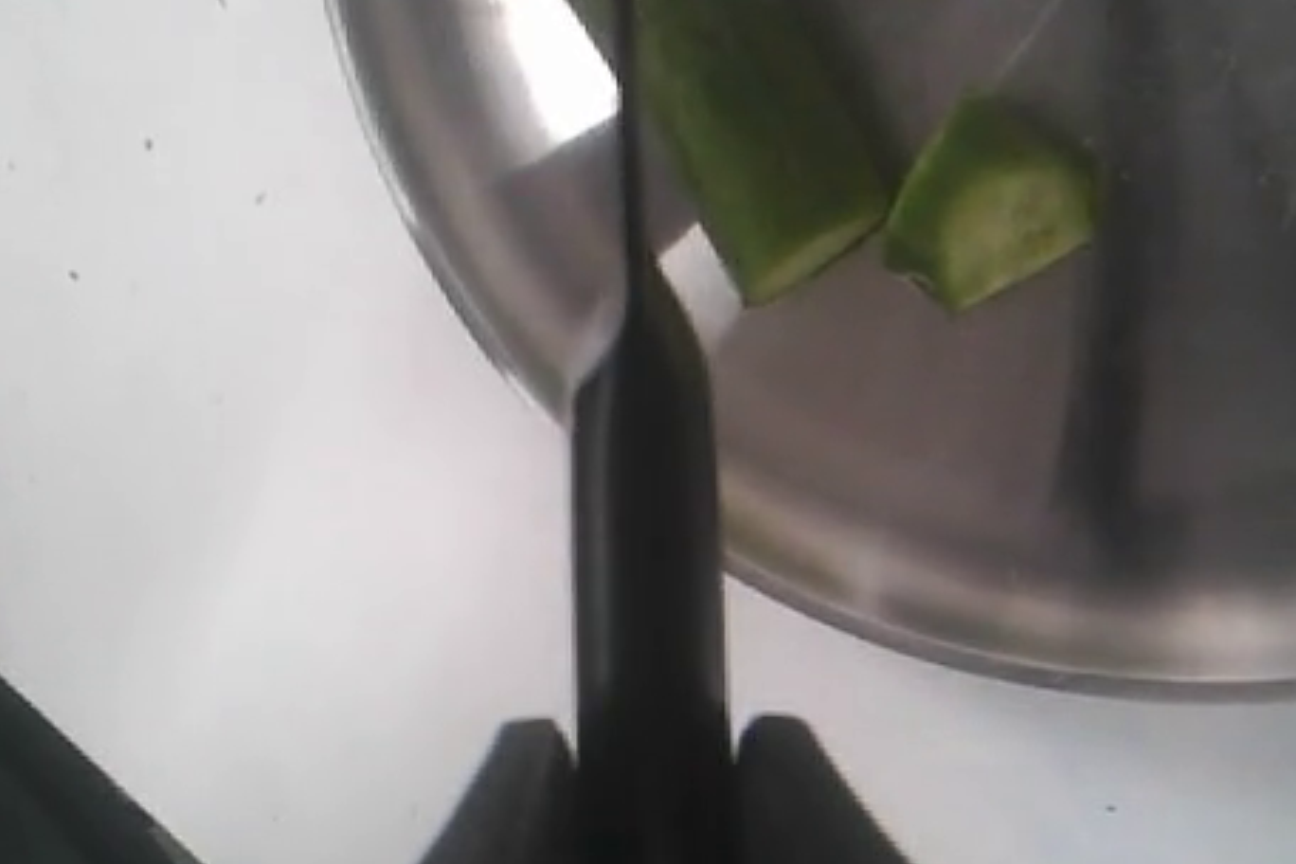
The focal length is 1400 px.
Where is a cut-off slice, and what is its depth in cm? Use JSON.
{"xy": [996, 197], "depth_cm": 19.5}
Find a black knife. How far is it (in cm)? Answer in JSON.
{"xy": [649, 510], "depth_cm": 11.3}
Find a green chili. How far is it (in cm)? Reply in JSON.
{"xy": [754, 112], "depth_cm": 20.5}
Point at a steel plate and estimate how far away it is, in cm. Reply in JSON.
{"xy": [1251, 424], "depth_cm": 20.7}
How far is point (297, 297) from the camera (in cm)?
28.6
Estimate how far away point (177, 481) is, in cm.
31.6
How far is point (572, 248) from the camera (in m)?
0.252
